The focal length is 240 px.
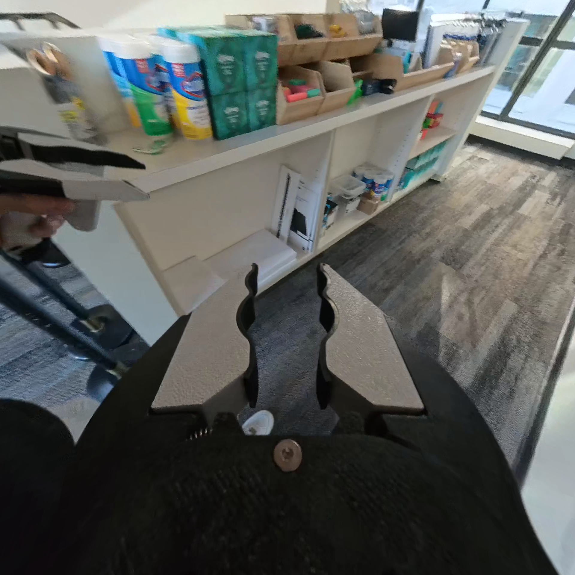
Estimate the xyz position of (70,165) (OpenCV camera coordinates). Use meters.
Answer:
(-0.226, -0.127, 0.251)

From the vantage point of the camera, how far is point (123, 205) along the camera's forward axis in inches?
24.42

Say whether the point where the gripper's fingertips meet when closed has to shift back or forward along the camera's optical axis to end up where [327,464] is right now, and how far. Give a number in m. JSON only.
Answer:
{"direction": "back", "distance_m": 0.104}

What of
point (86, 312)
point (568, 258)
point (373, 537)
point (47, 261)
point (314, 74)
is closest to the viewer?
point (373, 537)

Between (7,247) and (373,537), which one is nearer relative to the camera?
(373,537)

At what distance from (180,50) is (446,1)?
427.2 centimetres

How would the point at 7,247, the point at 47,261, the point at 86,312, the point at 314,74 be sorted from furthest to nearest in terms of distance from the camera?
the point at 47,261, the point at 86,312, the point at 314,74, the point at 7,247

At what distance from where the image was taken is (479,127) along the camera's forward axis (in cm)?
297.4

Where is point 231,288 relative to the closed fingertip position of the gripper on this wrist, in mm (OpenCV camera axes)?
(-25, 15, -44)

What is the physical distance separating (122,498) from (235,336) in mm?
47

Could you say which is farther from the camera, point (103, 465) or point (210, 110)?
point (210, 110)

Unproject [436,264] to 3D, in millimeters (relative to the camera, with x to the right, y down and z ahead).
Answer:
(1031, -158, 1666)

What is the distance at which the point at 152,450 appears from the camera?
0.05 m

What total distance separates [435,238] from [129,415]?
2.17m

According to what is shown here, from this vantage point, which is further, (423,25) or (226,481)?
(423,25)

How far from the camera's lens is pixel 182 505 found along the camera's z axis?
0.04 metres

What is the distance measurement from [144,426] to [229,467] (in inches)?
1.00

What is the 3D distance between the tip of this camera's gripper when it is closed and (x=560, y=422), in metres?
1.42

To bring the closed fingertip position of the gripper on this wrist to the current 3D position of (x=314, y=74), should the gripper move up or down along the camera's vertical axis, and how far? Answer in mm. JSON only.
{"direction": "up", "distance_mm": 724}

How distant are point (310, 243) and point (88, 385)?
4.213 feet

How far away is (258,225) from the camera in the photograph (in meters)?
1.44

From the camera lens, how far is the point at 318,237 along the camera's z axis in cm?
146.1

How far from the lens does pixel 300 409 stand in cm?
107.1

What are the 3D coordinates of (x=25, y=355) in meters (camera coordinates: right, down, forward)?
(-1.277, 0.334, 1.178)

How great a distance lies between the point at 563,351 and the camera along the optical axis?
1.24m

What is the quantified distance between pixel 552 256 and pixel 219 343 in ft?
8.40

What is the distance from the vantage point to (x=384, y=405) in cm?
6.3
